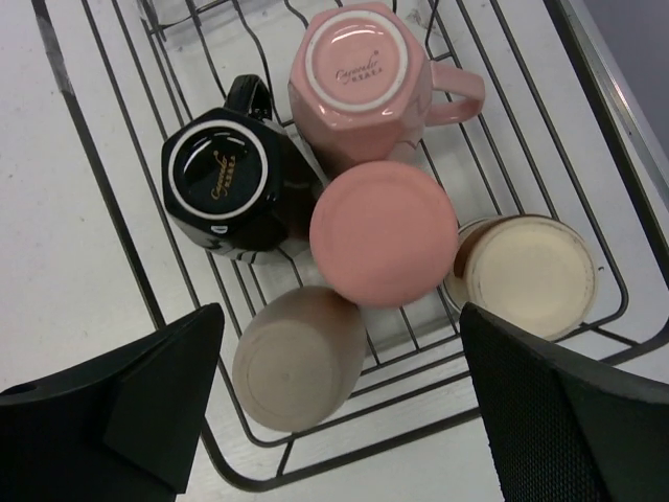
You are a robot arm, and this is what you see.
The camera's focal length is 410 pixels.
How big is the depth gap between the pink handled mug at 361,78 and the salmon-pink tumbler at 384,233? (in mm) 26 mm.
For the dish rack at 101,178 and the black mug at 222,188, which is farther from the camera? The dish rack.
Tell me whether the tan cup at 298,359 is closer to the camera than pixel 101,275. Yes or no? Yes.
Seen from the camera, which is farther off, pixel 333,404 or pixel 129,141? Pixel 129,141.
